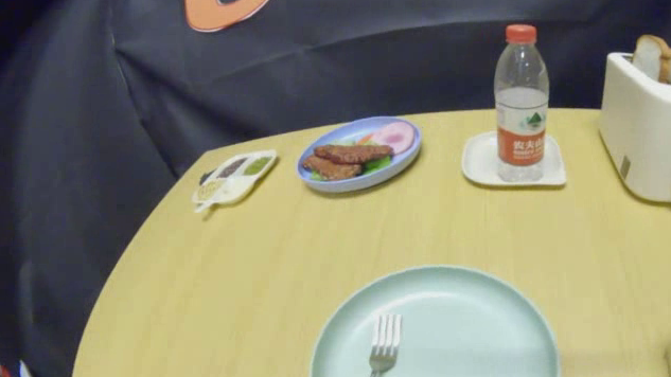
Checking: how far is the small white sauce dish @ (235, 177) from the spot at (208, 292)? 28.3 cm
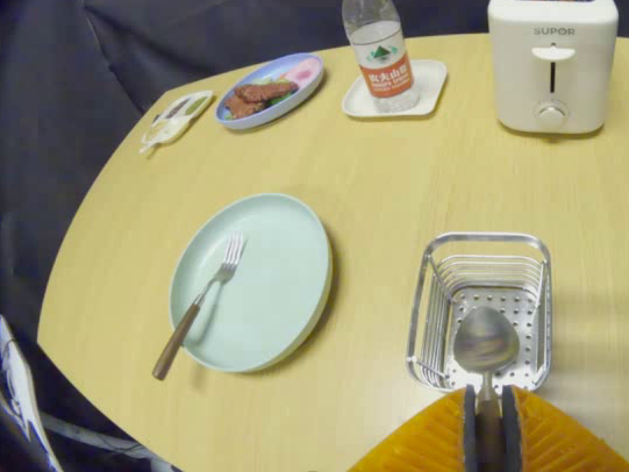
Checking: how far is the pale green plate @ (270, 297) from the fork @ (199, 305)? 8.8 cm
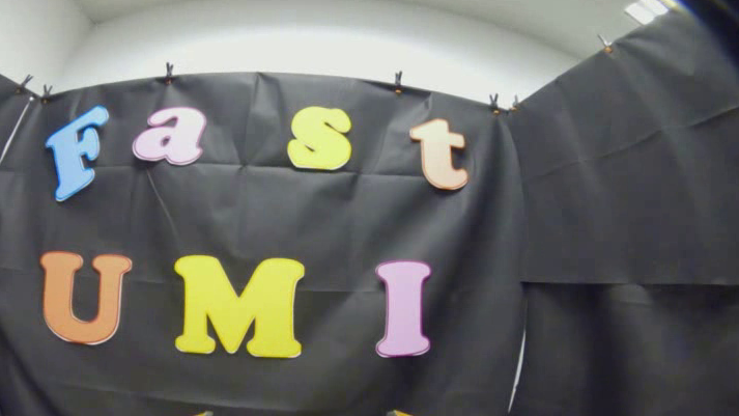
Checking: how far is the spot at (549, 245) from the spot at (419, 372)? 58.5 cm
